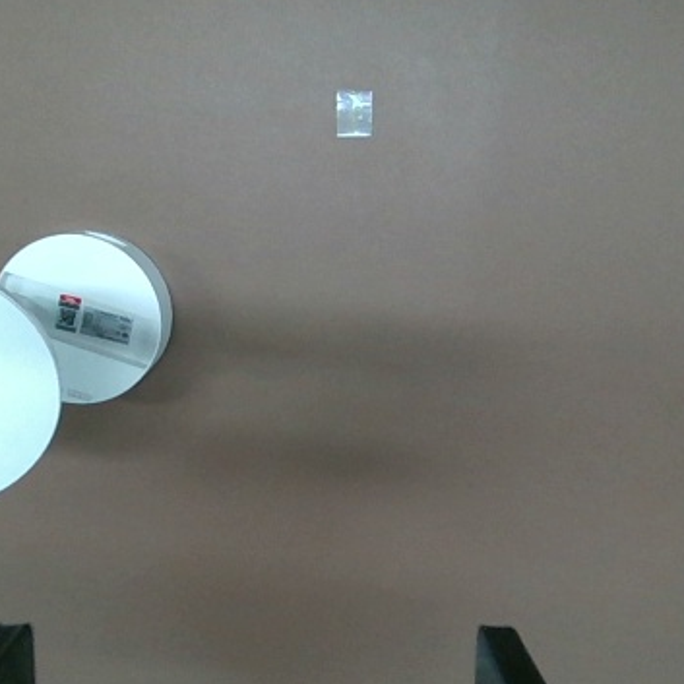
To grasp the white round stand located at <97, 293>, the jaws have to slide left.
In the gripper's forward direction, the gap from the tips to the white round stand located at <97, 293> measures 35.4 centimeters.
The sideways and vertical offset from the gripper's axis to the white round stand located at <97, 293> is 13.1 centimeters to the left and 7.6 centimeters up.
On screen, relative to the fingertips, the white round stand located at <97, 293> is higher.
